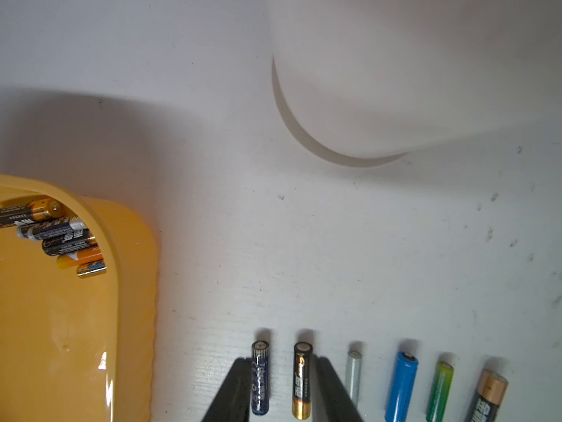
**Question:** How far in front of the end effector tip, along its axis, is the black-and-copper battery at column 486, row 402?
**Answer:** around 49 millimeters

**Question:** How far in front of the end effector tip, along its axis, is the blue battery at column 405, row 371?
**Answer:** around 57 millimeters

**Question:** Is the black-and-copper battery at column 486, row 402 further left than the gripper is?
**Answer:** nope

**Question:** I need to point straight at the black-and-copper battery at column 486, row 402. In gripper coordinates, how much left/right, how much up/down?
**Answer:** right 148 millimeters; down 98 millimeters

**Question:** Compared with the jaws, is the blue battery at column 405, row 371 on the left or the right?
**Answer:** right

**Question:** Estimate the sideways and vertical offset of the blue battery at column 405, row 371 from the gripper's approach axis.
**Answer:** right 90 millimeters; down 80 millimeters

